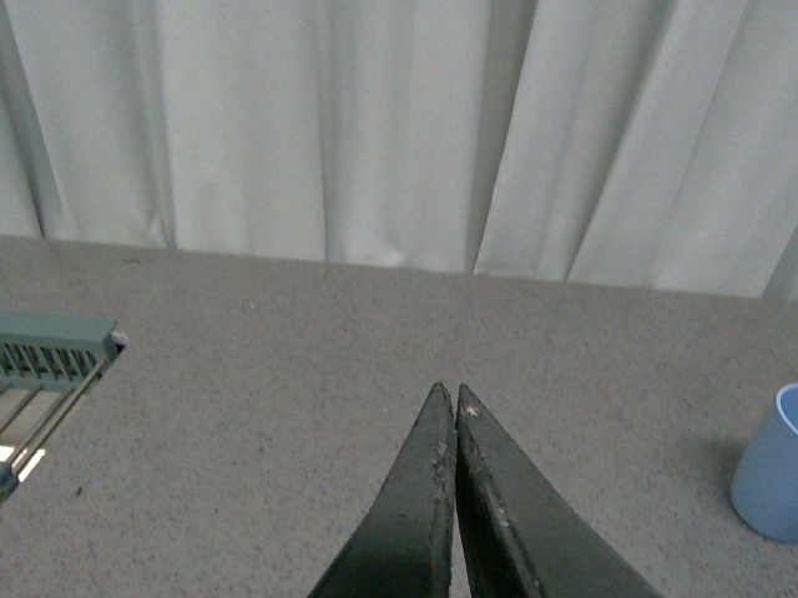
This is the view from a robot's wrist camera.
Q: how far are the fingertips from the blue cup?
38.1 cm.
